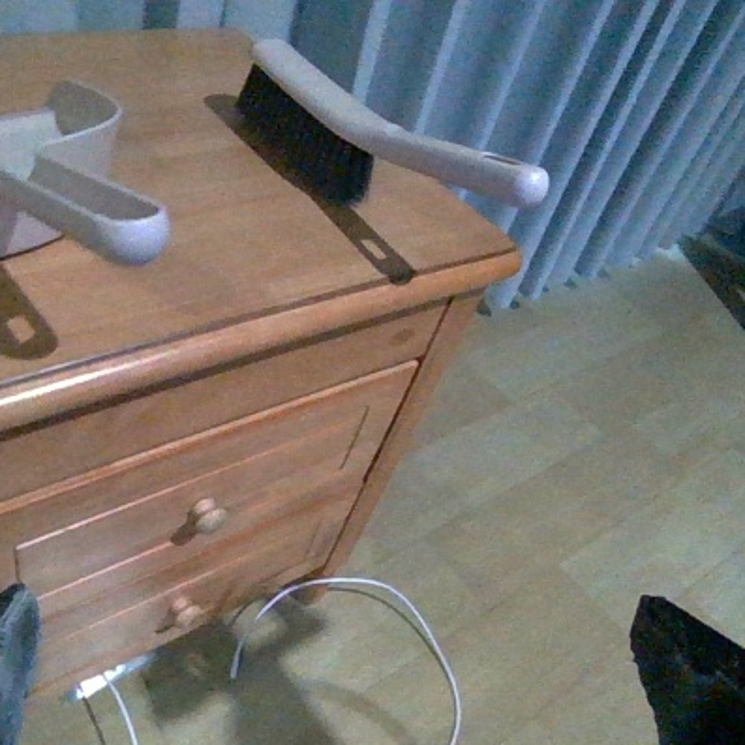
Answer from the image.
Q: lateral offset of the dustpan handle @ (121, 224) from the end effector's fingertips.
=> Left by 2.4 in
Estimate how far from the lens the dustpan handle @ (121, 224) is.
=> 10.7 in
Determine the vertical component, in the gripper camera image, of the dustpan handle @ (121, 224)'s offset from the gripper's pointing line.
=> Up by 0.3 in
